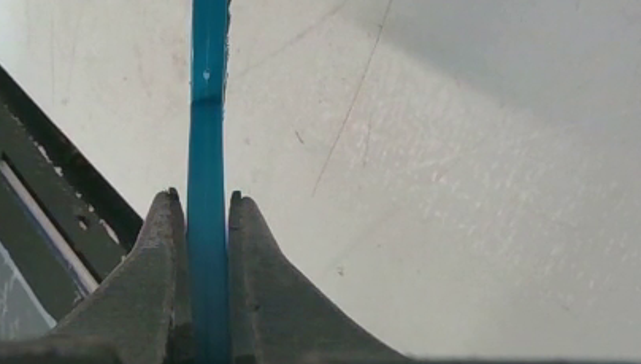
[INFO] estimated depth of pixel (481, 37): 25.3 cm
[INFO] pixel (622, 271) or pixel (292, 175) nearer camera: pixel (622, 271)
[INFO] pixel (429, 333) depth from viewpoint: 29.2 cm
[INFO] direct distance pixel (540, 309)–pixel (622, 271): 3.3 cm
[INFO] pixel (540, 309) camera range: 25.9 cm
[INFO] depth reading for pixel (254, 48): 32.9 cm
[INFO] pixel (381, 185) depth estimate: 29.5 cm
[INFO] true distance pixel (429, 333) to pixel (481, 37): 12.0 cm
